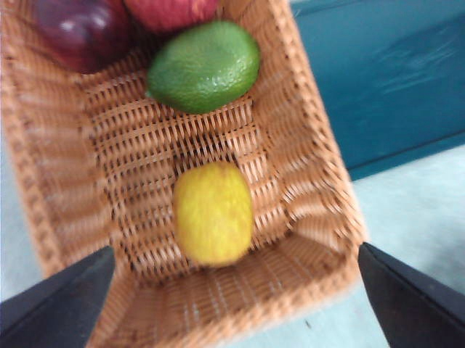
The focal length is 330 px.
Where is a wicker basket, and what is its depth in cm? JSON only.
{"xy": [306, 182], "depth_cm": 23.4}
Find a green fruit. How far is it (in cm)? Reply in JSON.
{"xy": [203, 67], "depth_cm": 21.4}
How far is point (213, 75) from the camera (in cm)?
21.7
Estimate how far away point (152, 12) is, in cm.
21.4
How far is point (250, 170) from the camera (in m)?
0.263
